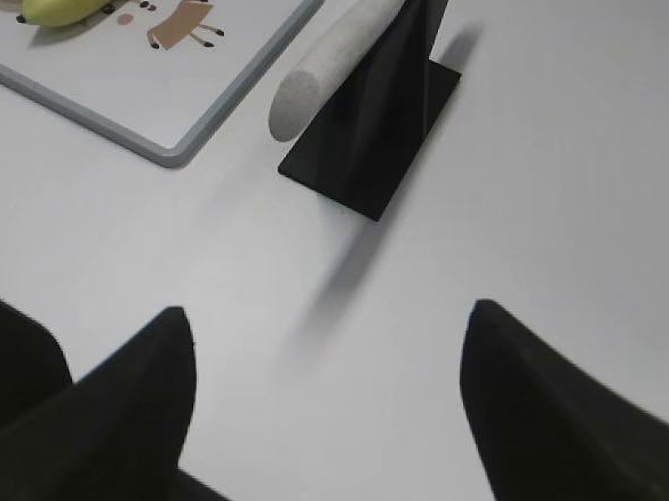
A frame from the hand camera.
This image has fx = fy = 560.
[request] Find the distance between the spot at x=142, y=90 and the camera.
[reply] 39.3 cm
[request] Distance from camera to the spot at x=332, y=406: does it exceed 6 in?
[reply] Yes
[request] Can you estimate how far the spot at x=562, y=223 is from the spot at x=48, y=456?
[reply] 36.9 cm
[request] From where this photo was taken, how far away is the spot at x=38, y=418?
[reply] 7.9 cm
